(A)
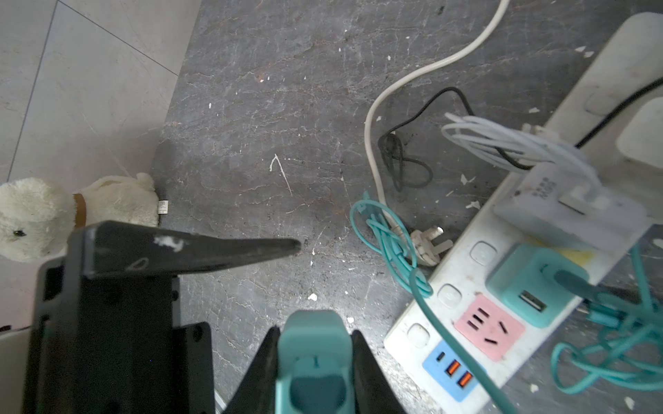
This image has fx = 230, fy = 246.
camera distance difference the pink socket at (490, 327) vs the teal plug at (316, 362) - 4.0 inches
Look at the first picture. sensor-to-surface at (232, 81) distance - 16.1 inches
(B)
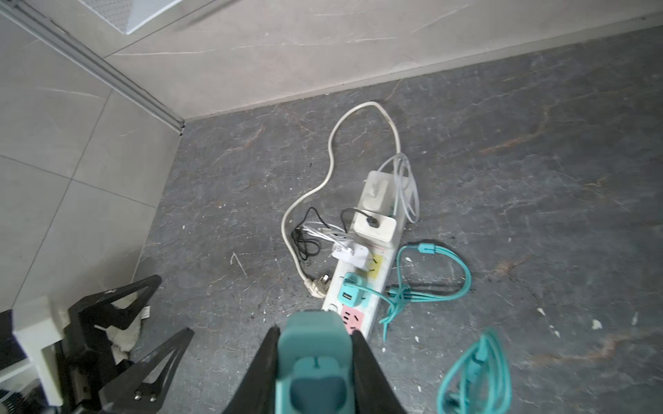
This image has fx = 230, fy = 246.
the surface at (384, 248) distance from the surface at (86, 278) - 31.1 inches
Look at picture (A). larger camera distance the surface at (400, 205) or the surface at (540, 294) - the surface at (400, 205)
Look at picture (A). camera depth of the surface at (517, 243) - 6.8 inches
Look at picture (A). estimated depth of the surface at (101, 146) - 20.3 inches
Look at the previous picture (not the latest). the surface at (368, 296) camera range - 9.9 inches
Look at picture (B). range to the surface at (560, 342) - 10.7 inches
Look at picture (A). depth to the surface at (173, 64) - 22.5 inches
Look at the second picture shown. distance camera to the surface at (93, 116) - 24.9 inches
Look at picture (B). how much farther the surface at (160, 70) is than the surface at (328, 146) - 4.5 inches
